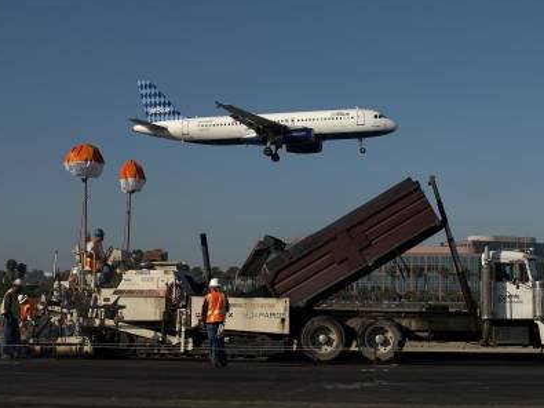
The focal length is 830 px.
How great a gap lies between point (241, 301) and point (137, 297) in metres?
2.27

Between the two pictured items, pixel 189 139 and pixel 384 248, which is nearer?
pixel 384 248

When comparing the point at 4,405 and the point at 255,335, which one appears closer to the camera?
the point at 4,405

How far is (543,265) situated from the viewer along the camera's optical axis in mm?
18154

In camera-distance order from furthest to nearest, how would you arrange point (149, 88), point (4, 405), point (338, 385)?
1. point (149, 88)
2. point (338, 385)
3. point (4, 405)

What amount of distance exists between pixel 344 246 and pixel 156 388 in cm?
539

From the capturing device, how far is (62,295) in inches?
698

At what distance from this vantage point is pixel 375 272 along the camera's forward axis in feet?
54.0

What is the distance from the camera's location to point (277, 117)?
51.7 meters

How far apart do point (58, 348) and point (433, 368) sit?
7826 millimetres

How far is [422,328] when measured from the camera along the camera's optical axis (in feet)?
53.0

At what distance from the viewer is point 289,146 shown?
49072 mm

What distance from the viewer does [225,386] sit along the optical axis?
12.1 m

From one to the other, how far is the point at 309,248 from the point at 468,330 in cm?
353

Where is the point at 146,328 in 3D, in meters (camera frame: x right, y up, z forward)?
(-2.55, -2.55, 17.24)

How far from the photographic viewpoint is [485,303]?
16110 mm

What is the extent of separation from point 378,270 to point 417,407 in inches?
257

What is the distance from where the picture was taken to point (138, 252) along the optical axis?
1841 centimetres

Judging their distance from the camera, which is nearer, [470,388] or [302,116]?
[470,388]

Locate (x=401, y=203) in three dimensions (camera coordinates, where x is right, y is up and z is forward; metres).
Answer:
(2.50, 0.01, 15.98)

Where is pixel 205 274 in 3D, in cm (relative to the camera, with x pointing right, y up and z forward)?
(-138, -148, 1753)

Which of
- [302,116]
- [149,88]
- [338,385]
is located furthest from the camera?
[149,88]

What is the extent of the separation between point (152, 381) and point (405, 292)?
6234 millimetres
